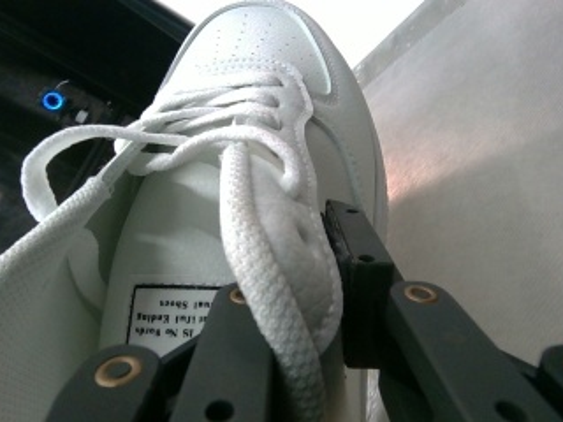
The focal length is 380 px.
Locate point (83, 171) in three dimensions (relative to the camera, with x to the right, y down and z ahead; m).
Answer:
(-0.676, -0.135, 1.291)

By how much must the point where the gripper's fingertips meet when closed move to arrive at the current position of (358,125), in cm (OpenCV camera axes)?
(2.7, -4.4, 5.7)

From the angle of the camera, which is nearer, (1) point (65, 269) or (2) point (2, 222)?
(1) point (65, 269)

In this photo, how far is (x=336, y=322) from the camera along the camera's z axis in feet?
0.24

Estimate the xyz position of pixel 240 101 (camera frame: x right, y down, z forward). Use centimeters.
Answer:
(-1.5, -4.1, 14.2)

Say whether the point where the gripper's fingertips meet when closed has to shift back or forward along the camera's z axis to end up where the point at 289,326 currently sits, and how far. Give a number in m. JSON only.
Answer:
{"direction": "back", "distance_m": 0.046}

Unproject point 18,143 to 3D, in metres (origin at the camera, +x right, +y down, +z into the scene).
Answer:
(-0.846, -0.218, 1.208)

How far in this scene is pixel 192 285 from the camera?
112 mm

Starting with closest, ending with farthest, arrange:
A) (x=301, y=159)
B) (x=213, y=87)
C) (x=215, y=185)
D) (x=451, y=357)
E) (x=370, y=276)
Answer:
(x=451, y=357)
(x=370, y=276)
(x=301, y=159)
(x=215, y=185)
(x=213, y=87)

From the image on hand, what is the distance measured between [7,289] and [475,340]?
9.3 cm

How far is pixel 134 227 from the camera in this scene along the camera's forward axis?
137mm

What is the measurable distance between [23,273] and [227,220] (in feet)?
0.16

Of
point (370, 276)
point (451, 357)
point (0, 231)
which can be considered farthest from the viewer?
point (0, 231)

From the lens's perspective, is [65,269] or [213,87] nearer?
[65,269]

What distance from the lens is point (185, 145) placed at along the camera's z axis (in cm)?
12.9

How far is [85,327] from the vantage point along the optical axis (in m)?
0.12

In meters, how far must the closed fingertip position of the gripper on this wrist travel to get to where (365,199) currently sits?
0.05

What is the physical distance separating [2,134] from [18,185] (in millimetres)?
175

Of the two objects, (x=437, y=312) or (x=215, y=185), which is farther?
(x=215, y=185)

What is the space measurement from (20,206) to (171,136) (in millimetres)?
1281

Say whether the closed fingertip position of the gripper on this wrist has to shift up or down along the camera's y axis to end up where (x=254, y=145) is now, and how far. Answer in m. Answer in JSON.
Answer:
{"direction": "up", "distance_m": 0.025}

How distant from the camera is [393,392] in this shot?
74mm

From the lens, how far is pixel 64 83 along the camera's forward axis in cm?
131.9

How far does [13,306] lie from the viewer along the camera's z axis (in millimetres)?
83

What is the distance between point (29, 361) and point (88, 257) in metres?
0.04

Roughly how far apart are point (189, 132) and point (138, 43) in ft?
4.38

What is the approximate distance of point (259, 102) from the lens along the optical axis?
136 mm
